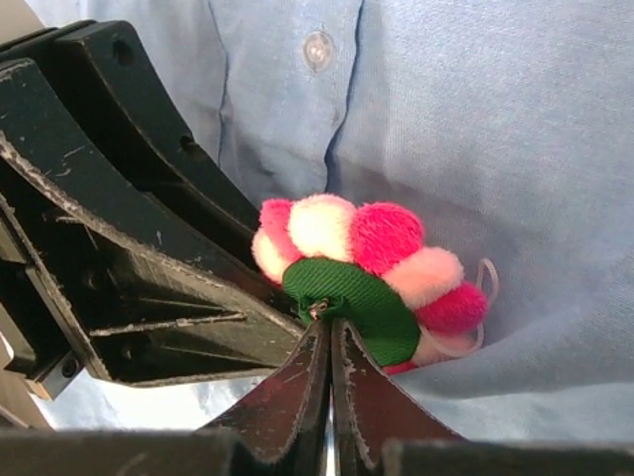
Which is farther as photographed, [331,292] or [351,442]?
[331,292]

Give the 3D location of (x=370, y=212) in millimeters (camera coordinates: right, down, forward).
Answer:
(13, -6, 129)

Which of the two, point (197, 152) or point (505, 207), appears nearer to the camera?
point (505, 207)

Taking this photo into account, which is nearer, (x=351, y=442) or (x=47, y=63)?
(x=351, y=442)

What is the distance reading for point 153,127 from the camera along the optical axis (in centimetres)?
16.5

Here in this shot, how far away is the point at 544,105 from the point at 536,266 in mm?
40

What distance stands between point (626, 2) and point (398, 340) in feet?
0.309

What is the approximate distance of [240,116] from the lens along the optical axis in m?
0.203

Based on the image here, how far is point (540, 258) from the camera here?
133 millimetres

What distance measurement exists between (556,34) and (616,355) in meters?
0.078

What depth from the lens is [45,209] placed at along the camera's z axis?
5.94 inches

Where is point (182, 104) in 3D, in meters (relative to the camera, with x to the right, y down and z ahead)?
(-0.056, -0.055, 0.227)

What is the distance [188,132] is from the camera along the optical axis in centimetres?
17.5

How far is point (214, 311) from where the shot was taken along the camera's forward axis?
160 millimetres

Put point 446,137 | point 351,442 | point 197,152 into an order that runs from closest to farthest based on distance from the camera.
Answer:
1. point 351,442
2. point 446,137
3. point 197,152

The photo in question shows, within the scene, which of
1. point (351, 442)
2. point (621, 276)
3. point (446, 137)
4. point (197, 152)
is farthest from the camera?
point (197, 152)

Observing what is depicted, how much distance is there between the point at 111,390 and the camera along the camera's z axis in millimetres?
333

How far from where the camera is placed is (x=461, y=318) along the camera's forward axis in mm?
130

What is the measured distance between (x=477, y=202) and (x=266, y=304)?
65 mm

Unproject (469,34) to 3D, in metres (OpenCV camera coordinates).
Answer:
(0.040, -0.053, 0.138)

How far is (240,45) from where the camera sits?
7.75 inches

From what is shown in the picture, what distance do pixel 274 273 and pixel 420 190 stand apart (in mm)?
49

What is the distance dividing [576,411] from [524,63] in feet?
0.294
